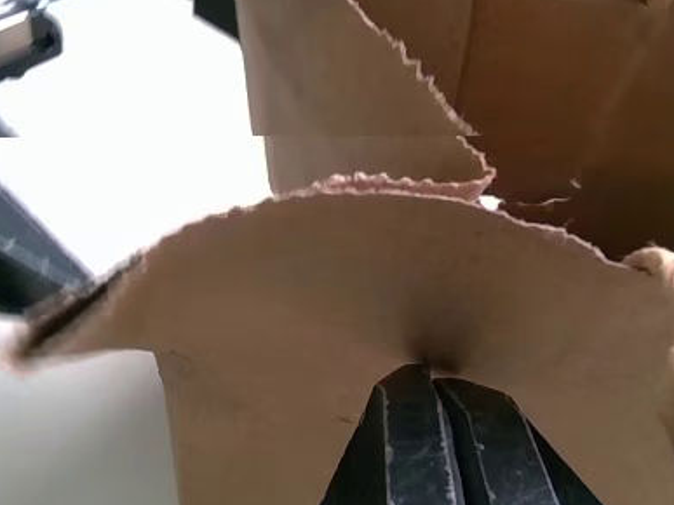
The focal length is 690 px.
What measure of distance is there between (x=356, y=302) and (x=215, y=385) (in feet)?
0.10

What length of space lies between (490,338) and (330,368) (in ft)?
0.08

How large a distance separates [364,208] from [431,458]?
0.097 ft

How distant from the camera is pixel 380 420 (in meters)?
0.07

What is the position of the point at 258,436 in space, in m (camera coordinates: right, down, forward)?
(-0.013, 0.031, 0.114)

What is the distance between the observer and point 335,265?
0.09 metres

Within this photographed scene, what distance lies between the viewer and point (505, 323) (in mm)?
85

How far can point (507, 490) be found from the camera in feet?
0.20

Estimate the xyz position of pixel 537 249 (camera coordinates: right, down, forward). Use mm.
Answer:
(22, 0, 75)

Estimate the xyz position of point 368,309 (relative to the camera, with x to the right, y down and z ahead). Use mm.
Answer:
(4, 8, 91)

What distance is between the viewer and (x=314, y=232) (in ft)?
0.27

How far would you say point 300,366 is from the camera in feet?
0.34

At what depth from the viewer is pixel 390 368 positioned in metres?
0.10

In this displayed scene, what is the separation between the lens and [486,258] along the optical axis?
0.258 ft

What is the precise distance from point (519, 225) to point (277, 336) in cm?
4.0

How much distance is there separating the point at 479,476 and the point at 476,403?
0.01 meters

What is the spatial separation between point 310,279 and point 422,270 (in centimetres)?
1.5

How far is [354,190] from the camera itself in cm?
8.0
